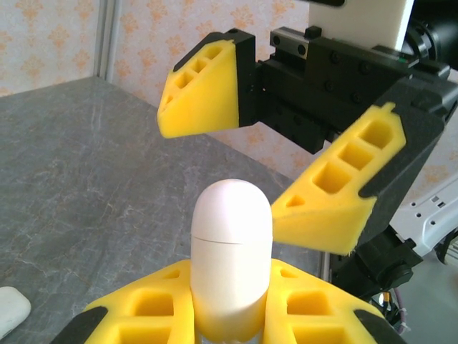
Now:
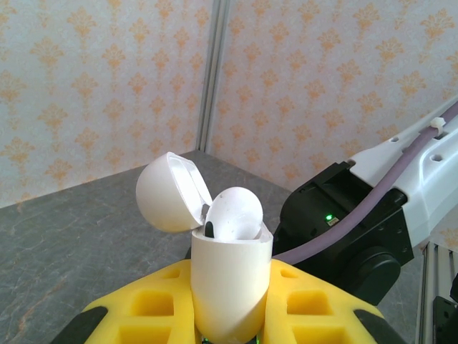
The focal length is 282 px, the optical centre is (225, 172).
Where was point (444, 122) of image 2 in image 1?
moved
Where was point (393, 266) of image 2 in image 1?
moved
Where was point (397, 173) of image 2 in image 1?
hidden
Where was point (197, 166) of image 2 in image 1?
[97, 99]
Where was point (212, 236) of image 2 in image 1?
moved
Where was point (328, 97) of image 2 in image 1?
[255, 30]
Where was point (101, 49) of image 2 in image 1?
out of view
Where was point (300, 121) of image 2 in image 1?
hidden
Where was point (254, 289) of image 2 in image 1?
moved
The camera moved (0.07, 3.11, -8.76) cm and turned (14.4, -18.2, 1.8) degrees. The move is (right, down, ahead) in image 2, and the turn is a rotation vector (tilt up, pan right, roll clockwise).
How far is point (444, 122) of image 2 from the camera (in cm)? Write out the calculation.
Match in image 1: it moved, so can't triangulate
Estimated depth: about 19.0 cm
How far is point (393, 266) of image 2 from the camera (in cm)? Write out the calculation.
Match in image 1: it moved, so can't triangulate
Estimated depth: about 16.8 cm
